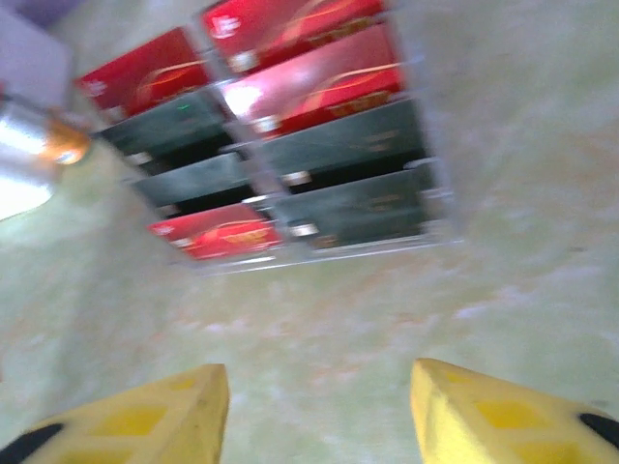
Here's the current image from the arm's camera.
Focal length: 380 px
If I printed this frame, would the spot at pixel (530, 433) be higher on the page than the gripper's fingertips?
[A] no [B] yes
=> A
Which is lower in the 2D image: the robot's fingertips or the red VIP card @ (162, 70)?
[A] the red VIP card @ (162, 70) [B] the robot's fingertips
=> B
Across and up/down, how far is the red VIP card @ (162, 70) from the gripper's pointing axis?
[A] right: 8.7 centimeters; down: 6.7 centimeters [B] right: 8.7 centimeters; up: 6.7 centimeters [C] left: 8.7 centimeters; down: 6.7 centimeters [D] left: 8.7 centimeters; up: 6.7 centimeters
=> D
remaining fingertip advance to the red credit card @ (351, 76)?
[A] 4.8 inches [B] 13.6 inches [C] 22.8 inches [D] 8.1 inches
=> A
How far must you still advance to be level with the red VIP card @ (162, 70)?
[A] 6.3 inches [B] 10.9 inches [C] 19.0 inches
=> A
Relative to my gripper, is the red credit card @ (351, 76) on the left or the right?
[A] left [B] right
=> B
